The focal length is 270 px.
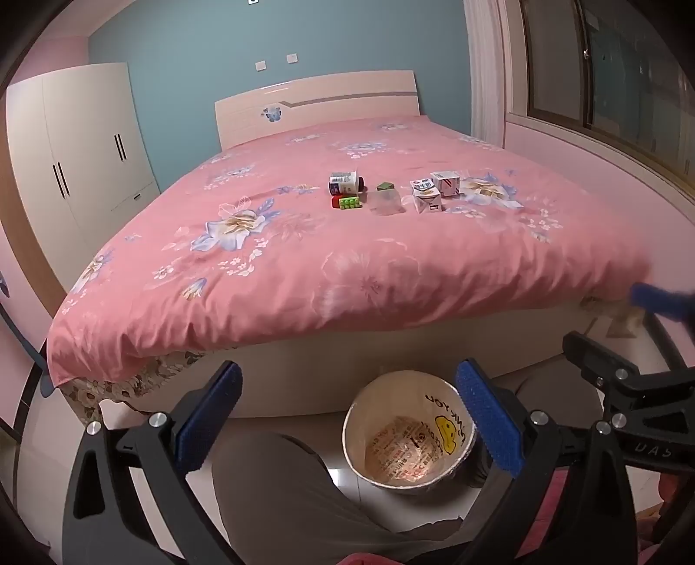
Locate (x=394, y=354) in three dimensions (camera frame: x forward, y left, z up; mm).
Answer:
(564, -95, -144)

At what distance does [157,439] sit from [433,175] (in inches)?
24.11

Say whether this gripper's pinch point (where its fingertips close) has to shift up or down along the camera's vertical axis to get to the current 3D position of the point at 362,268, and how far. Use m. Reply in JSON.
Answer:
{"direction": "up", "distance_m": 0.062}

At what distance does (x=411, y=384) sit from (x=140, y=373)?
2.111ft

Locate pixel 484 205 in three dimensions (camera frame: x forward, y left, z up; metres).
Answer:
(0.499, -0.286, 0.178)

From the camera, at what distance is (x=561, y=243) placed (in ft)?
1.235

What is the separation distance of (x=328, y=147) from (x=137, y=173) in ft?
6.872

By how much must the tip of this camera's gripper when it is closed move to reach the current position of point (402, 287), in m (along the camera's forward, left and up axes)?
(0.234, -0.073, 0.036)

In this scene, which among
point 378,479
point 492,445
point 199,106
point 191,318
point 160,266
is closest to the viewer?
point 492,445

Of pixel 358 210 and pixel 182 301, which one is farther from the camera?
pixel 358 210

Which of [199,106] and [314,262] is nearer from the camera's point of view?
[314,262]

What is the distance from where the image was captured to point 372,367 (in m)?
0.587

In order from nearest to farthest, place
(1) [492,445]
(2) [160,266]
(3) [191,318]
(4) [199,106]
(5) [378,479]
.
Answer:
(1) [492,445] < (3) [191,318] < (2) [160,266] < (5) [378,479] < (4) [199,106]

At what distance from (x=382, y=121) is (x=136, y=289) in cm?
204.7

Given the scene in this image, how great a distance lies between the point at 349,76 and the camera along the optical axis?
1.735 metres

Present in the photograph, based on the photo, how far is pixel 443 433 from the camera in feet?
1.804

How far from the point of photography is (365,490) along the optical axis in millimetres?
561

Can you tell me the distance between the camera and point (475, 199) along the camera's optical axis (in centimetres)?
52.4

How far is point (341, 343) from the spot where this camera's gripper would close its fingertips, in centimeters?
39.1

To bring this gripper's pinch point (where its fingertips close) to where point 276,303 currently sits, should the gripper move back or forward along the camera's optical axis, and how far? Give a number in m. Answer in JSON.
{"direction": "forward", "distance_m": 0.227}

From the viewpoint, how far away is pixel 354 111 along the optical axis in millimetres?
1930

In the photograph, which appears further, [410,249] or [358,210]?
[358,210]

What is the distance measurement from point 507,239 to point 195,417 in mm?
452

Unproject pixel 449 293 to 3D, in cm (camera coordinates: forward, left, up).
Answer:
(37.0, -14.4, -0.7)

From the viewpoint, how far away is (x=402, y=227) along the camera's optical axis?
419 millimetres

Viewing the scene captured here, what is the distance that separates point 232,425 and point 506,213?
959 millimetres

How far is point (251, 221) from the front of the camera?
585 mm
